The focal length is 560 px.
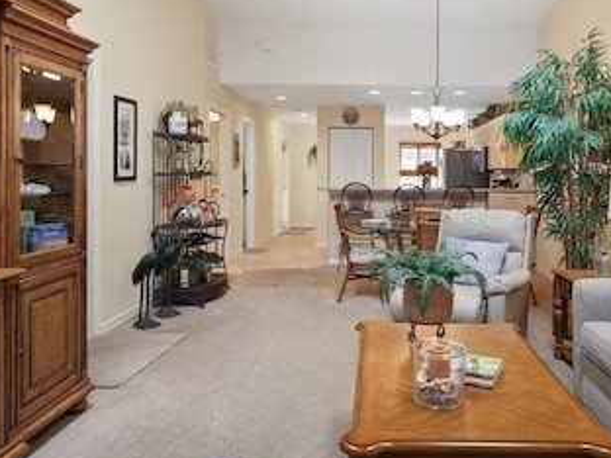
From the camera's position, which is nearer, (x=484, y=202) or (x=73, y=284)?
(x=73, y=284)

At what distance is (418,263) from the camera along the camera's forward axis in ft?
6.46

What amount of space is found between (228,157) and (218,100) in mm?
804

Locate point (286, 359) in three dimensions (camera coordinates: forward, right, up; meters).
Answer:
(3.67, -0.09, -0.82)

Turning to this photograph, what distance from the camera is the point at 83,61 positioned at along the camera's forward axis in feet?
9.58

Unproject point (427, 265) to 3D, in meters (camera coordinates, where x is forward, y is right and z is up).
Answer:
(1.96, 0.45, -0.13)

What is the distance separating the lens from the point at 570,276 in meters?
3.32

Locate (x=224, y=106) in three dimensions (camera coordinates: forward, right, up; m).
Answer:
(6.98, -0.97, 1.54)

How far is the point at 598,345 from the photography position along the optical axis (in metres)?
2.45

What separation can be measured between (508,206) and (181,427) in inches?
193

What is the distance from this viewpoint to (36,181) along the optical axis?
8.87 ft

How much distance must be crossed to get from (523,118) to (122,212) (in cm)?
316

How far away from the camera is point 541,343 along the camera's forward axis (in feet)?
12.4

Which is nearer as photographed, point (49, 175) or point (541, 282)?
point (49, 175)

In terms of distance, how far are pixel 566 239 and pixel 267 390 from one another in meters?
2.31

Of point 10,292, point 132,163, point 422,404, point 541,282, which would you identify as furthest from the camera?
point 541,282

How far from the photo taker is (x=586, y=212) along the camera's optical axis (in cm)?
372

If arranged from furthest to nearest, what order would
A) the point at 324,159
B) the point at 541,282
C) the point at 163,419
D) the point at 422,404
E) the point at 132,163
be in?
1. the point at 324,159
2. the point at 541,282
3. the point at 132,163
4. the point at 163,419
5. the point at 422,404

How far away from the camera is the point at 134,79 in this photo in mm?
4619

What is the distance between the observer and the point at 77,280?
2.95 m

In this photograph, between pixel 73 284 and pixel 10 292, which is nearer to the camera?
pixel 10 292

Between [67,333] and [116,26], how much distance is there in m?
2.51

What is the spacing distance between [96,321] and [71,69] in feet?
6.93
